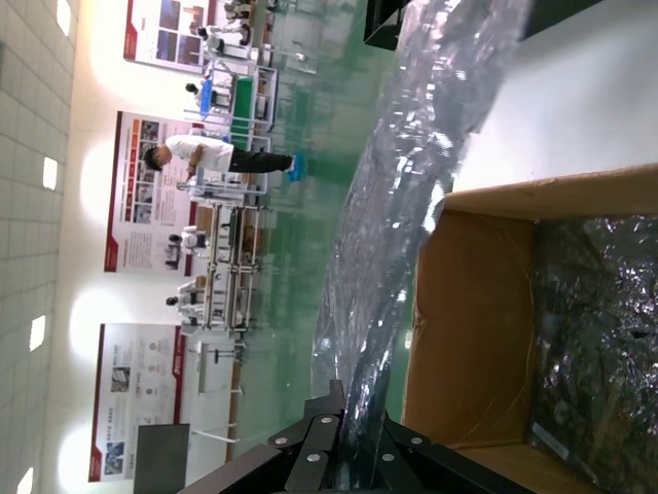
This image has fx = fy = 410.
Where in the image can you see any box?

(473, 309)

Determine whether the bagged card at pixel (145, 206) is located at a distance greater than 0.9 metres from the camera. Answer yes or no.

not in the image

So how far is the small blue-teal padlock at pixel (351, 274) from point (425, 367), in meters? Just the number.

not in view

